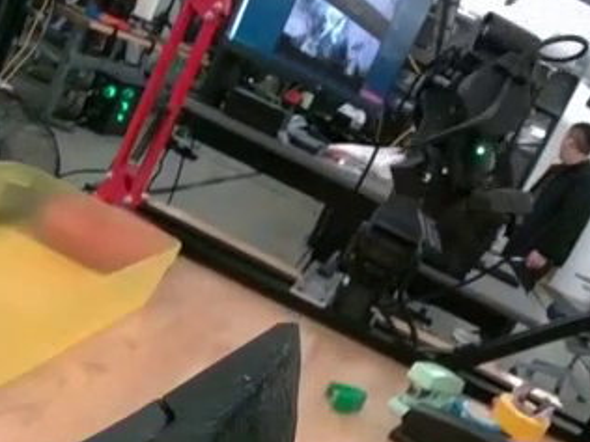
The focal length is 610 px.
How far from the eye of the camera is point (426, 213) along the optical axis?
676mm

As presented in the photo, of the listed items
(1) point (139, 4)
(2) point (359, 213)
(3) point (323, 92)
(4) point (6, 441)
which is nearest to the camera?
(4) point (6, 441)

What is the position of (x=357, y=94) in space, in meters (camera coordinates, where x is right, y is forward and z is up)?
(0.155, 1.470, 0.308)

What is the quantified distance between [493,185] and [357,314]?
270 mm

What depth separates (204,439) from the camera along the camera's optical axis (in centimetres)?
6.7

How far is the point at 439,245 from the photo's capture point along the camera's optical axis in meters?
0.718

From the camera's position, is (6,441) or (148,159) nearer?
(6,441)

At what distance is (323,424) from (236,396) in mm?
486

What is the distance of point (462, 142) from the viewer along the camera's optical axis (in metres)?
0.584

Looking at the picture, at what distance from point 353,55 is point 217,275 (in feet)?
2.574

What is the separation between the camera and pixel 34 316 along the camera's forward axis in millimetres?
403

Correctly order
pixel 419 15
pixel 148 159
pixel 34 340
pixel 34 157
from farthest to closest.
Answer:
pixel 34 157
pixel 419 15
pixel 148 159
pixel 34 340

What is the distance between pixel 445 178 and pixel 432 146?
0.037m

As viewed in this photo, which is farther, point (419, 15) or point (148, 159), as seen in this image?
point (419, 15)

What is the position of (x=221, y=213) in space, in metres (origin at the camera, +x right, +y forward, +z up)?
(-0.450, 3.955, 0.046)

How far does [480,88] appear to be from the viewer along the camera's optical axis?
55.7 centimetres

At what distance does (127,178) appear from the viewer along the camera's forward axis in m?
0.700

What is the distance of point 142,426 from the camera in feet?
0.231

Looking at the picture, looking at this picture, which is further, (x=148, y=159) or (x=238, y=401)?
(x=148, y=159)

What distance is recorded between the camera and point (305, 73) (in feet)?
4.156

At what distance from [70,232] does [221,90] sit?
0.591 m

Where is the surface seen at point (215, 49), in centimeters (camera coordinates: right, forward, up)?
(-13.5, 110.9, 30.3)

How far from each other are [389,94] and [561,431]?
1055 millimetres
